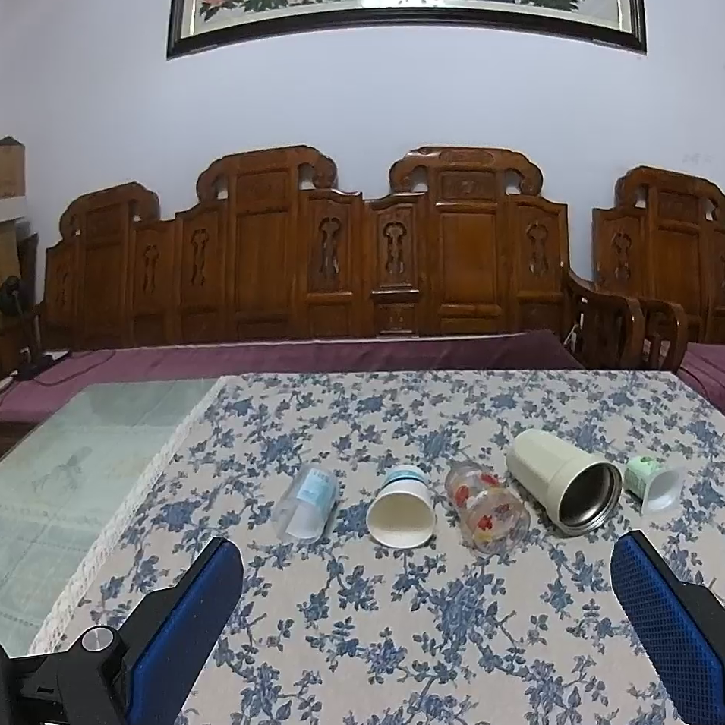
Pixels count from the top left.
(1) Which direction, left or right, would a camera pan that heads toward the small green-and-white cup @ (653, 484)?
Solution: right
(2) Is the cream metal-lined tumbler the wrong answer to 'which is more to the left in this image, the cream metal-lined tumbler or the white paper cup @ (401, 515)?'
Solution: yes
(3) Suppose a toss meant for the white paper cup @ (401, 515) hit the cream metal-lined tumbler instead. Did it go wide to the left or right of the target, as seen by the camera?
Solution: right
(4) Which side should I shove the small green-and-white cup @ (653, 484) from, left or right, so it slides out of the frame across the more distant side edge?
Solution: right
